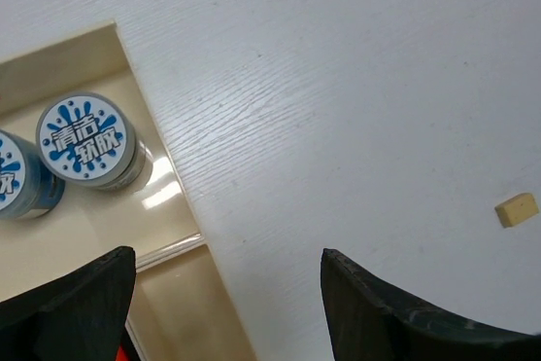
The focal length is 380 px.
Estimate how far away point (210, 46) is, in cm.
34.2
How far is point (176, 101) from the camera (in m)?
0.339
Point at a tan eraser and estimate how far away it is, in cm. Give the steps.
Position in the image: (517, 209)
Opposite edges: (511, 198), (523, 221)
Span in the image = √((523 - 511)² + (221 - 198)²) = 26 px
Physical span ≈ 2.5 cm
Distance from the camera = focal length × physical span / span in the image = 380 × 2.5 / 26 = 36.5 cm
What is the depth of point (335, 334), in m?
0.124
